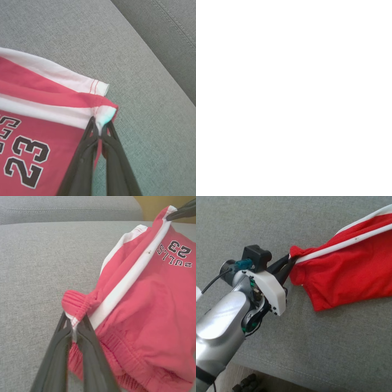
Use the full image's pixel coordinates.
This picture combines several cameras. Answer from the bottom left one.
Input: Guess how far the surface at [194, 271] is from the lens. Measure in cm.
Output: Roughly 22.3 centimeters
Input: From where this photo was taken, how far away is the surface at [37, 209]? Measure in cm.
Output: Roughly 37.2 centimeters
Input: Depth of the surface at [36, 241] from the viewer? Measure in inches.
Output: Roughly 8.5 inches
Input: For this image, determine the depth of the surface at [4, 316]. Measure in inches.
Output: Roughly 5.0 inches
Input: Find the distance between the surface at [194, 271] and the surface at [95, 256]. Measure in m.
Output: Roughly 0.150 meters
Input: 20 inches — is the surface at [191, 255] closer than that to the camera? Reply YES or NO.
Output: YES
